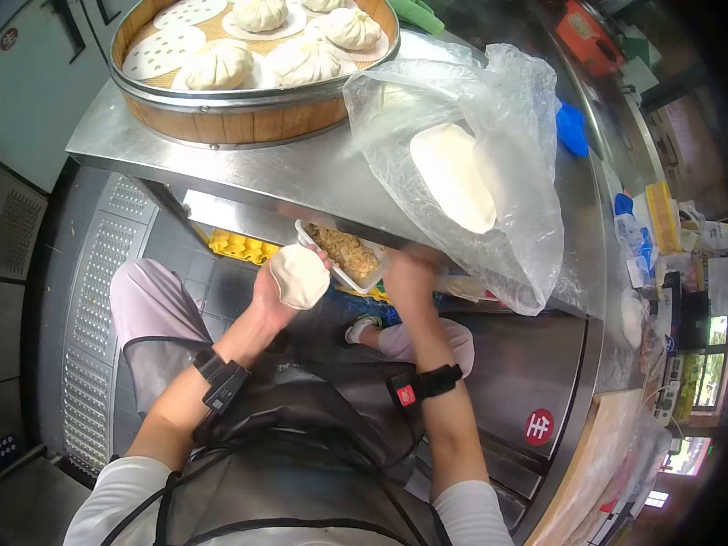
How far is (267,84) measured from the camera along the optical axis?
0.585 feet

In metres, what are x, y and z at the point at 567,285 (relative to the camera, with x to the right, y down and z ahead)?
(0.294, 0.018, 0.323)

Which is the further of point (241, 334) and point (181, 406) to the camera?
point (241, 334)

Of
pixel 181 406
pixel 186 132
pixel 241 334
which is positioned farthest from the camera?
pixel 241 334

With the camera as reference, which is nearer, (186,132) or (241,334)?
(186,132)

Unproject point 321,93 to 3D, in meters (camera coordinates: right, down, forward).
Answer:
(-0.026, -0.124, 0.164)

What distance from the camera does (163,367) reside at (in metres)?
0.343

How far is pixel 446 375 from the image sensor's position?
34.7 cm

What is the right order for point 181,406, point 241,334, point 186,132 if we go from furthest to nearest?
point 241,334 > point 181,406 > point 186,132

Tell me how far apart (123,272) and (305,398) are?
39.6 cm

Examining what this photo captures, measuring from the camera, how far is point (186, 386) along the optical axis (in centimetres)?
27.8

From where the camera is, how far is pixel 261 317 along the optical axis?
362mm

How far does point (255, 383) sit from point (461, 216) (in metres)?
0.417

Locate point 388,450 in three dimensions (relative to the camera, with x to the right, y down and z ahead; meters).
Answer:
(0.051, 0.310, 0.417)

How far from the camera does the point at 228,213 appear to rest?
19.45 inches

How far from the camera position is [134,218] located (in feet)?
2.496

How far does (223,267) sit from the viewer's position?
870 millimetres

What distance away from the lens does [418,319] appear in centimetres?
36.9

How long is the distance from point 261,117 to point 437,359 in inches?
13.38

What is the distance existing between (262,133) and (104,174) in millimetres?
1129

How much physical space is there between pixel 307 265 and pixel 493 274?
0.279 m

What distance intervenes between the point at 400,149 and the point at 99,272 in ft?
3.636
